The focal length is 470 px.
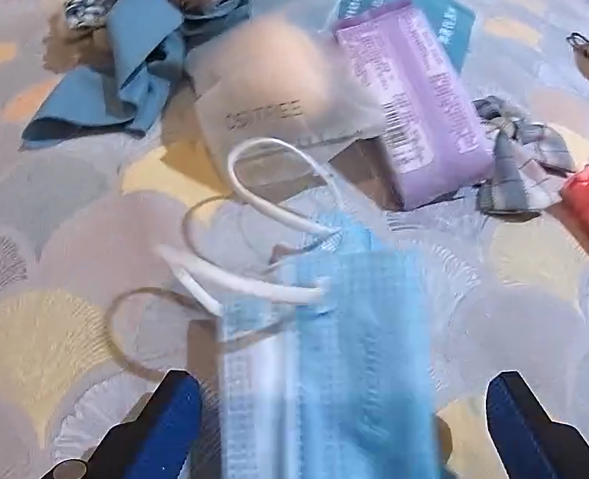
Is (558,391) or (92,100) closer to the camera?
(558,391)

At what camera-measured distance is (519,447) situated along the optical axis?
86mm

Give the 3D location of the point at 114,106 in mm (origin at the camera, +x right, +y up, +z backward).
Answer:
(-77, 56, -185)

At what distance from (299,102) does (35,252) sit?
10.7 centimetres

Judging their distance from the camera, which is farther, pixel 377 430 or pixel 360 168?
pixel 360 168

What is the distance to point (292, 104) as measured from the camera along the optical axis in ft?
0.527

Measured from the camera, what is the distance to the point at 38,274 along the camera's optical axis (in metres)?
0.143

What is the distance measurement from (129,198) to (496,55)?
24.6 cm

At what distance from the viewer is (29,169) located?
17.1 cm

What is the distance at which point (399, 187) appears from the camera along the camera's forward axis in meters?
0.172

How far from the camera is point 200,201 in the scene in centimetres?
16.9

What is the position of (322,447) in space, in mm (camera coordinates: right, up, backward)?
(6, -48, -101)

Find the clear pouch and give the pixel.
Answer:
[267, 79]

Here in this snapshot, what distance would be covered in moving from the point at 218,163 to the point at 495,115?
0.130m

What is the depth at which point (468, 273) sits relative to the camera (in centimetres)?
16.1

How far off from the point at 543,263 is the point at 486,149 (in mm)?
51

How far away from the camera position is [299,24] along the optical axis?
0.595 feet

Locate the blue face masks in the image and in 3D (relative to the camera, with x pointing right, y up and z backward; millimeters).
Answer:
(330,393), at (8, -36, -107)

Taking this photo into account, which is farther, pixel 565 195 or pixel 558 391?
pixel 565 195
